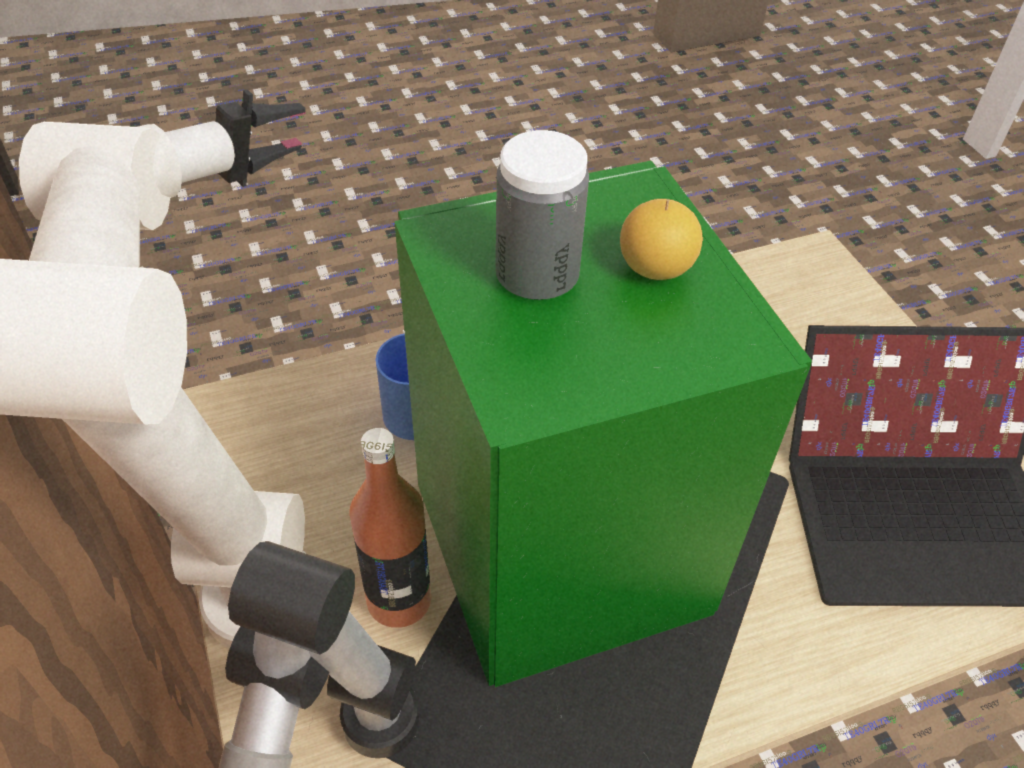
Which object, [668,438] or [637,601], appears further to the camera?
[637,601]

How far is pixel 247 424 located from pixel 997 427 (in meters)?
0.986

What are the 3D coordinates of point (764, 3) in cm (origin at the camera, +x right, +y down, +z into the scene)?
(99.5, -149.9, 375.0)

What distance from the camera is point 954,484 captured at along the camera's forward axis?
4.028 feet

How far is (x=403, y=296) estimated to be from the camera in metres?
0.958

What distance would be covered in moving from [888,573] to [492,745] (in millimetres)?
514

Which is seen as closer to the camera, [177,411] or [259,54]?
[177,411]

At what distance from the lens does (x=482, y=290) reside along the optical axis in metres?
0.840

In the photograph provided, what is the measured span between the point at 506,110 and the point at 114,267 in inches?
118.77

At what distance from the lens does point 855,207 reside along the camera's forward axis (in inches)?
123.62

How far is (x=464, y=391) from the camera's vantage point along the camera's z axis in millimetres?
770

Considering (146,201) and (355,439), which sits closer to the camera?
(146,201)

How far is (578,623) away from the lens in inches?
39.42

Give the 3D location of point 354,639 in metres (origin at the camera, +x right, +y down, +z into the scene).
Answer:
(-0.127, 0.206, 0.767)

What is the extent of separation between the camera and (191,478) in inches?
30.25

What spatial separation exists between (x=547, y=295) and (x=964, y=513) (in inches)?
27.53

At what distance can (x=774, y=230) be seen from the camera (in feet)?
10.015
